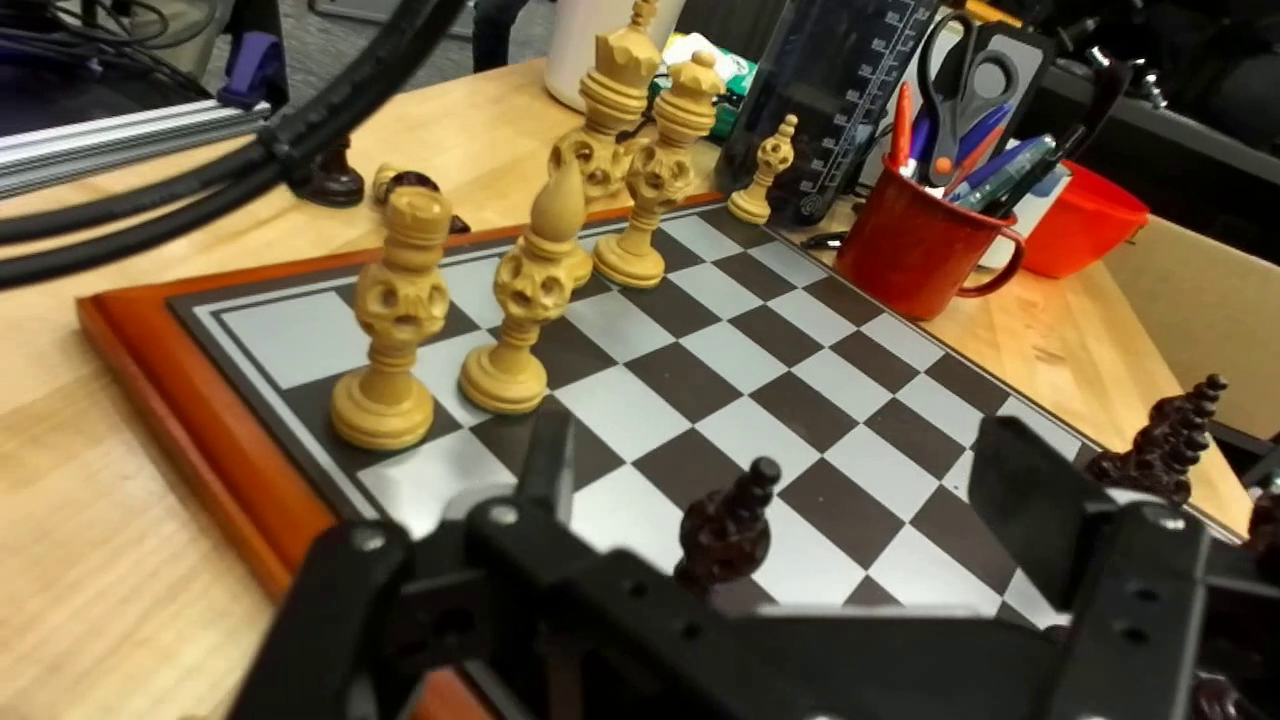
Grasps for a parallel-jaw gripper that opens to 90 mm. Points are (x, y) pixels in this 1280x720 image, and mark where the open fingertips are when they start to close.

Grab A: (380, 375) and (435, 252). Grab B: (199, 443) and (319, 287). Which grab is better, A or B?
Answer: A

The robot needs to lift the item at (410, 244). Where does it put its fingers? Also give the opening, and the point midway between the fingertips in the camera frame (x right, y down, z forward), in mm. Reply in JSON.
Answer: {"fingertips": [[310, 291], [483, 324]], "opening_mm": 45, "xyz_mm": [-65, -14, 199]}

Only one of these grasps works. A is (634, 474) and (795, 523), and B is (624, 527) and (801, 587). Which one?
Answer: B

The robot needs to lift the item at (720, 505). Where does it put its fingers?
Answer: [[609, 473], [825, 649]]

